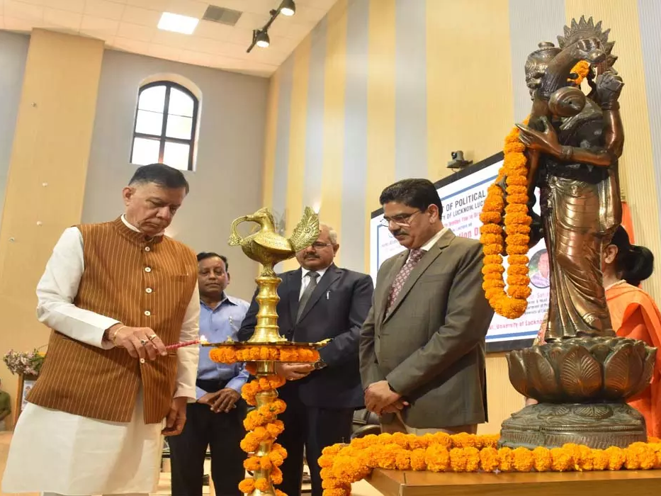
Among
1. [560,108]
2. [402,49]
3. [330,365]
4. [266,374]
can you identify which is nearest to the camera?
[560,108]

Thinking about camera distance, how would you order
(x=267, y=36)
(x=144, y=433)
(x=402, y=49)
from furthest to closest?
(x=267, y=36) > (x=402, y=49) > (x=144, y=433)

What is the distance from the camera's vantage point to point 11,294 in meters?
8.49

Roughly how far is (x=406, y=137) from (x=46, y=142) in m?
5.58

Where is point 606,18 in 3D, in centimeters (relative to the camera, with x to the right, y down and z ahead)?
(154, -129, 352)

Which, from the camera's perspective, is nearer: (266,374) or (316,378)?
(266,374)

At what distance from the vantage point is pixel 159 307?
213 cm

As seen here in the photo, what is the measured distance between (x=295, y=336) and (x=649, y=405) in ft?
5.00

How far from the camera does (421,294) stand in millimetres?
2154

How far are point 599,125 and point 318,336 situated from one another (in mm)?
1768

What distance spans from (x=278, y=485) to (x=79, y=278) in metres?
1.40

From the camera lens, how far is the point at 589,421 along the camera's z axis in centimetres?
122

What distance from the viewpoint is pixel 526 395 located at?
1.37 meters

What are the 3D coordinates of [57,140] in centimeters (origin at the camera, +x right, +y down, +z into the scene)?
(-372, -147, 894)

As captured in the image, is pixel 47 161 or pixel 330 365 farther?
pixel 47 161

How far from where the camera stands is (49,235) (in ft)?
28.4

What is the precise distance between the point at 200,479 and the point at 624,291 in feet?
6.43

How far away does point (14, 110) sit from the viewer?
9214mm

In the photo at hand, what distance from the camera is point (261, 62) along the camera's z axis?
31.9ft

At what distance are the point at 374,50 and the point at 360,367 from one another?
15.8ft

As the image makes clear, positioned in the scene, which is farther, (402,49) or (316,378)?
(402,49)

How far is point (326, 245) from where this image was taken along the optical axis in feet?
10.2

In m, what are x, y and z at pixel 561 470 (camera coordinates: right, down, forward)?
(0.40, 0.39, 1.09)
